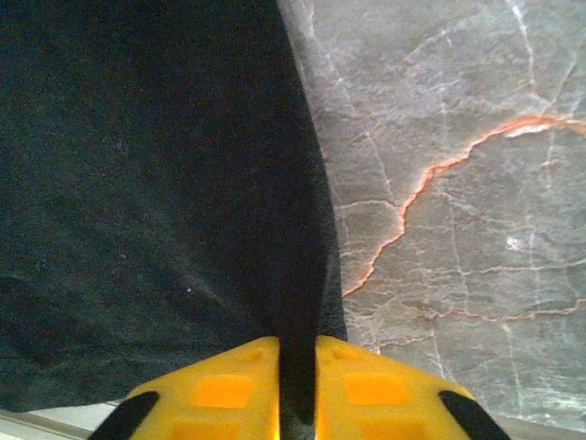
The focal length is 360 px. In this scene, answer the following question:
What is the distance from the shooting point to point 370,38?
77 millimetres

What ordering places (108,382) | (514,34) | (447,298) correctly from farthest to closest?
(108,382) > (447,298) > (514,34)

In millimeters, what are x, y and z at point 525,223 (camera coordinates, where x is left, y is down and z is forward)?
(-52, 1, 80)

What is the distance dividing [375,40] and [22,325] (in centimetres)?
15.4

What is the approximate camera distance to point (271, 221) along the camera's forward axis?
9.7 centimetres

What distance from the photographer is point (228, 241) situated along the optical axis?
0.10 meters

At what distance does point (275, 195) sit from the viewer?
0.10 metres

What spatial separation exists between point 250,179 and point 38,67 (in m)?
0.07

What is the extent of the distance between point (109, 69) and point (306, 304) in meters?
0.08

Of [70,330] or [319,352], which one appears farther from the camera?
[70,330]

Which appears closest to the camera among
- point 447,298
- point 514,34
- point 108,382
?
point 514,34

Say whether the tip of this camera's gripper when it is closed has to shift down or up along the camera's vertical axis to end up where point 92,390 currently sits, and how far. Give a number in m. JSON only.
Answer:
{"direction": "down", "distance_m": 0.030}

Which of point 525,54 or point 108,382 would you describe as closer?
point 525,54

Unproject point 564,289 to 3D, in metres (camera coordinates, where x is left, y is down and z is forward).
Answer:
(-0.062, 0.017, 0.082)

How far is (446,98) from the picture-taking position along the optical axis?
0.250ft

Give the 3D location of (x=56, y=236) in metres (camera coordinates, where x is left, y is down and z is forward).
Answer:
(0.081, 0.006, 0.120)

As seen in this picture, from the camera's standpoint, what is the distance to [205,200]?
102 millimetres

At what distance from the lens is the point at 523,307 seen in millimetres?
87

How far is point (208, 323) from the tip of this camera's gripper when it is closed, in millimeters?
35

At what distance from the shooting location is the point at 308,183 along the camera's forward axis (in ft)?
0.30

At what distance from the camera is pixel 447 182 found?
3.23 inches

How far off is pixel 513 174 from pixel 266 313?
7.3 centimetres

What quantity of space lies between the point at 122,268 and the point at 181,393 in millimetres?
68

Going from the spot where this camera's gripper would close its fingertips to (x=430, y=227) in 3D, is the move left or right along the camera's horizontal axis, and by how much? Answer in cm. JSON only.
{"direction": "right", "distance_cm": 3.2}

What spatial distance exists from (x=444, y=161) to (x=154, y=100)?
76 millimetres

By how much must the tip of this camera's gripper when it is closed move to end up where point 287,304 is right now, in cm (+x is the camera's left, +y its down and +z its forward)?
(0.3, -1.1, 0.7)

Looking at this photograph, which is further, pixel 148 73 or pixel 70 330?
pixel 70 330
